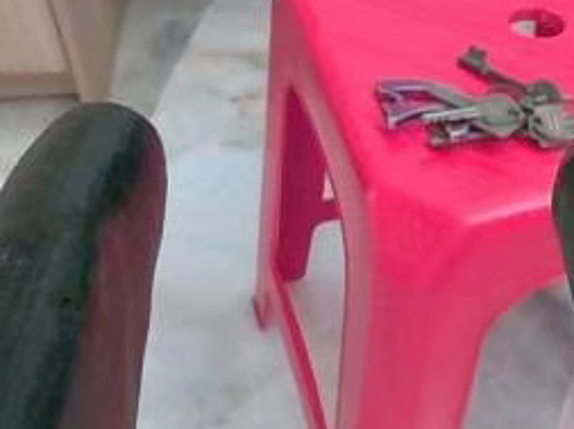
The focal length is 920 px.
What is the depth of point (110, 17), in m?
1.188
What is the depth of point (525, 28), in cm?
54.6
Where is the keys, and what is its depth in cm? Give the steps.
Location: (482, 110)
Edge pixels: (377, 95), (572, 100)
Apparent size = √((572 − 377)² + (100 − 95)²) = 195 px
Actual size ≈ 10.0 cm
Depth = focal length × actual size ÷ apparent size = 920 × 10.0 ÷ 195 = 47.2 cm
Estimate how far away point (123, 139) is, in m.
0.096
